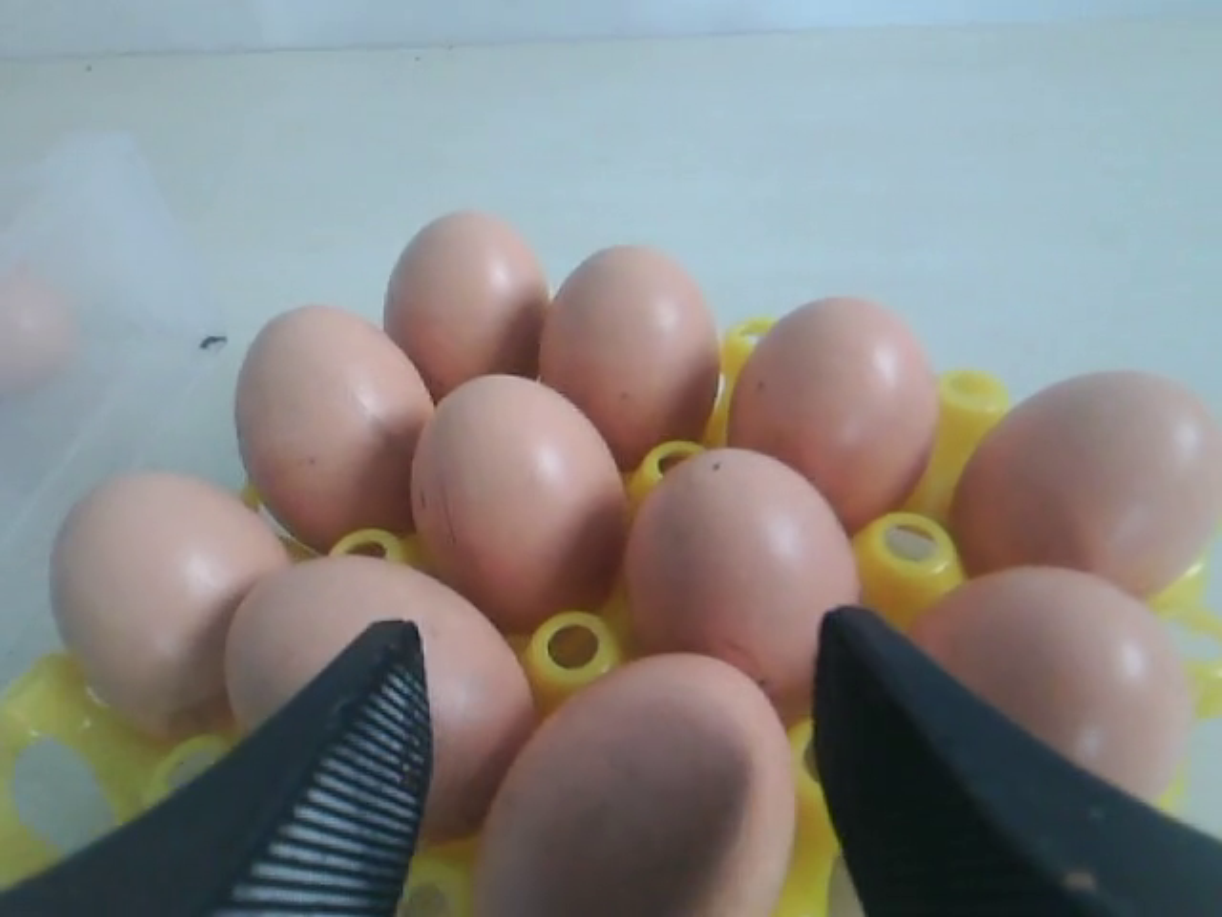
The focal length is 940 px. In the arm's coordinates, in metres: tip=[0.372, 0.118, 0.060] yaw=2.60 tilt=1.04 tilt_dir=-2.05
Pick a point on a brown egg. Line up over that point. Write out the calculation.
Brown egg: at (642, 814)
Going straight down, the gripper lands at: (628, 735)
Offset right in the image ~ 0.002 m
Offset up in the image ~ -0.011 m
Image right, in the arm's axes = (cos(yaw), sin(yaw)) = (cos(2.60), sin(2.60)) = (-0.857, 0.516)
Image up, in the arm's axes = (-sin(yaw), cos(yaw)) = (-0.516, -0.857)
Move = offset right * image right + offset up * image up = 0.002 * (-0.857, 0.516) + (-0.011) * (-0.516, -0.857) = (0.004, 0.010) m
New position = tip + move = (0.372, 0.118) + (0.004, 0.010) = (0.376, 0.128) m
Distance to move = sqrt(0.004**2 + 0.010**2) = 0.011 m
Lined up before the move (within 0.02 m)? 0.011 < 0.02, so yes
